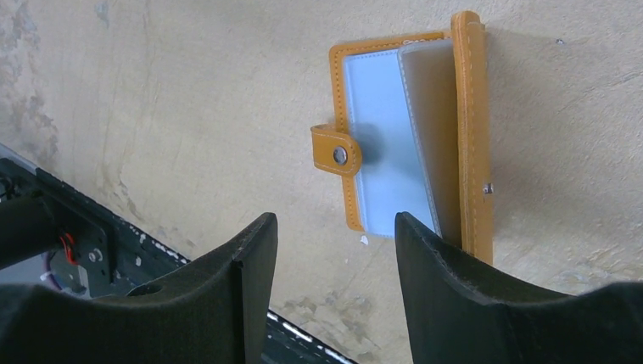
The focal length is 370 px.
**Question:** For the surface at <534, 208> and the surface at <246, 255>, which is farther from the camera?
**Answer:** surface at <534, 208>

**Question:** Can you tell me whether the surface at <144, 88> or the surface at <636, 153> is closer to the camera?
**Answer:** surface at <636, 153>

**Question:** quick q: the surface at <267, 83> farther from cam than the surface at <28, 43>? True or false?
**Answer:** False.

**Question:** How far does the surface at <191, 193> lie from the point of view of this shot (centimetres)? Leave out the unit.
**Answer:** 29.1

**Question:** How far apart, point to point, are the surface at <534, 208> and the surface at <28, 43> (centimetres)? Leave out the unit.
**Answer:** 42.7

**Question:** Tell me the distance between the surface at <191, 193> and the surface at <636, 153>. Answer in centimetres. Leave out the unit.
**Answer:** 27.3

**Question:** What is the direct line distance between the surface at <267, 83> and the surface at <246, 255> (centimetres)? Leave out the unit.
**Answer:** 14.5

